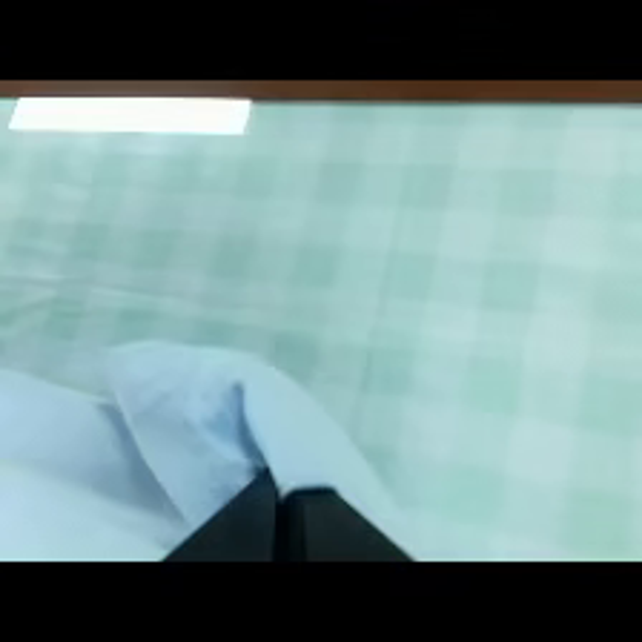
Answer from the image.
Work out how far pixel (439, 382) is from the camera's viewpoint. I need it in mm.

483

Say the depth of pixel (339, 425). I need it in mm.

500

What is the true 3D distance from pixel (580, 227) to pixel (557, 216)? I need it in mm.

18

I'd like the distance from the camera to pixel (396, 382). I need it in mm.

494

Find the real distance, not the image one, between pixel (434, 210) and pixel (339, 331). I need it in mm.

120

